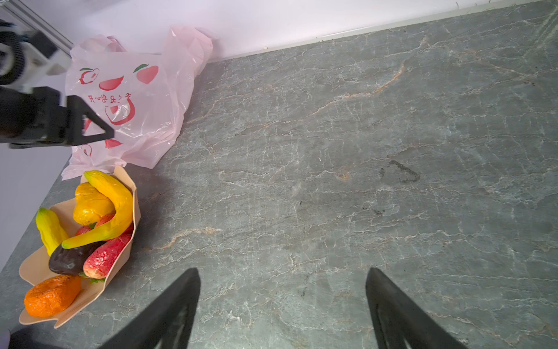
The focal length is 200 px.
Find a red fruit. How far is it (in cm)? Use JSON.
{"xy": [146, 75], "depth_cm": 42.9}
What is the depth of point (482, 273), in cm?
21.2
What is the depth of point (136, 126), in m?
0.403
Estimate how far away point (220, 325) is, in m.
0.270
